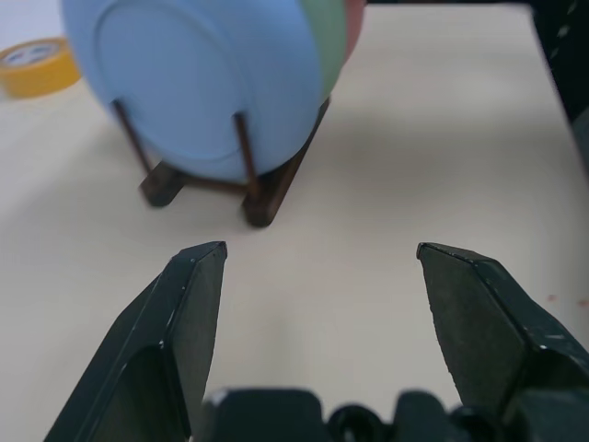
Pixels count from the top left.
distance from the surface at [278, 218] to the surface at [535, 87] is roughly 0.317 meters
distance from the surface at [133, 35] to the surface at [135, 130] is roughly 0.075 meters
distance from the surface at [482, 351] to the surface at [513, 377] is roughly 0.008 meters
Checking the surface at [535, 87] against the surface at [513, 377], the farther from the camera turns out to be the surface at [535, 87].
